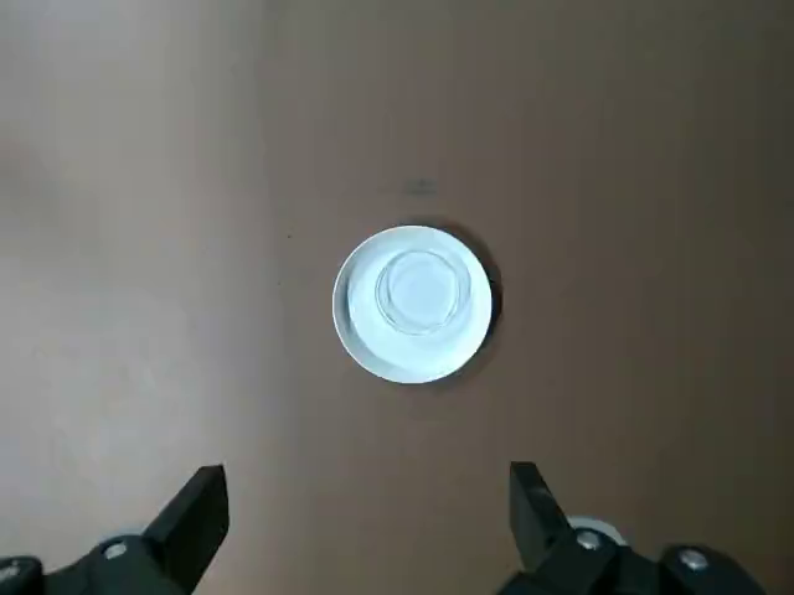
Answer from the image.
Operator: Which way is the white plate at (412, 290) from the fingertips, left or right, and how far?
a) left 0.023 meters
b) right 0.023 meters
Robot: b)
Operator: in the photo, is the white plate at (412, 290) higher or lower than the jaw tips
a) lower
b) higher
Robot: b)
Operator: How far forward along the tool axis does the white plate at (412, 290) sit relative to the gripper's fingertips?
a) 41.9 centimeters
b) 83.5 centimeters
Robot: a)
